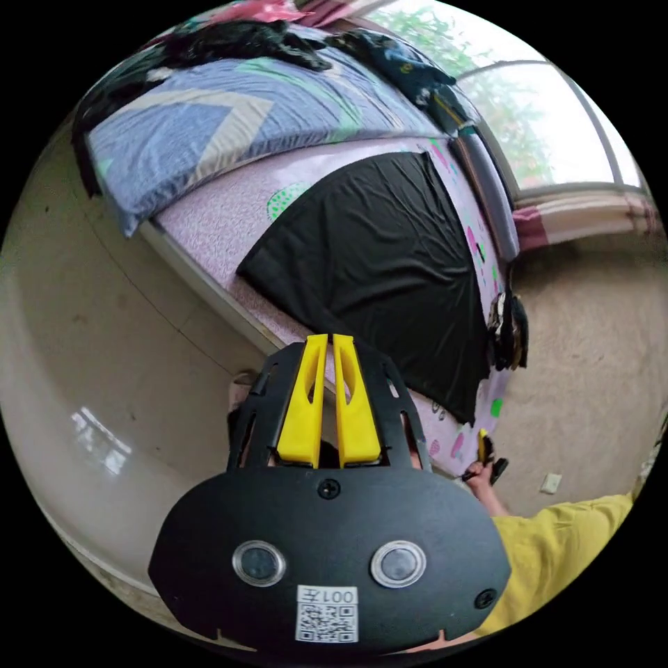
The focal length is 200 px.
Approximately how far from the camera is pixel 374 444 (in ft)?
0.21

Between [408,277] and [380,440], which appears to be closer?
[380,440]

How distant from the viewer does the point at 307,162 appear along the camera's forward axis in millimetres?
285

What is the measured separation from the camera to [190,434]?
0.75m

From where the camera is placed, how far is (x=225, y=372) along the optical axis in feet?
2.81

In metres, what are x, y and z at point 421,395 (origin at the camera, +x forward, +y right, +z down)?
(0.496, 0.233, 0.156)

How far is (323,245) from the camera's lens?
307 millimetres

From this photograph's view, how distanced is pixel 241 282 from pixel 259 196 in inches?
5.64

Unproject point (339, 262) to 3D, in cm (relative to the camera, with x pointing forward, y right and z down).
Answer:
(32.8, 0.7, -13.2)

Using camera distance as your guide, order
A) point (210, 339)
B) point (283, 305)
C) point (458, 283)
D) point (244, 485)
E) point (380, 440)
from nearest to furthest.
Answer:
point (244, 485) → point (380, 440) → point (283, 305) → point (458, 283) → point (210, 339)

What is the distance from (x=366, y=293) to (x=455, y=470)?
107.3 cm

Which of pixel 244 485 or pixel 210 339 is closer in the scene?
pixel 244 485

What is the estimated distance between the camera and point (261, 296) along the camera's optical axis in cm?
25.7

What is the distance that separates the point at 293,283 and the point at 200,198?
0.627ft

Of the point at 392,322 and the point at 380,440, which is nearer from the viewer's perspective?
the point at 380,440

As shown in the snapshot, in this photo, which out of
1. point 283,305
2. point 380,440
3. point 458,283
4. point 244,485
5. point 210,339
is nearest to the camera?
point 244,485

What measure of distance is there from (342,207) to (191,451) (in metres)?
1.20

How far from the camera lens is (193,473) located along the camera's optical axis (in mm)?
727

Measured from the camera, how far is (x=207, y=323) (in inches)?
31.52

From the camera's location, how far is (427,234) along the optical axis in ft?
1.69

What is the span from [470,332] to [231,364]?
1091 millimetres

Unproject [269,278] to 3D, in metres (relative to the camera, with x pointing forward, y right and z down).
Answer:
(0.253, -0.091, -0.082)

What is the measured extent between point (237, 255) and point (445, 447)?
35.45 inches
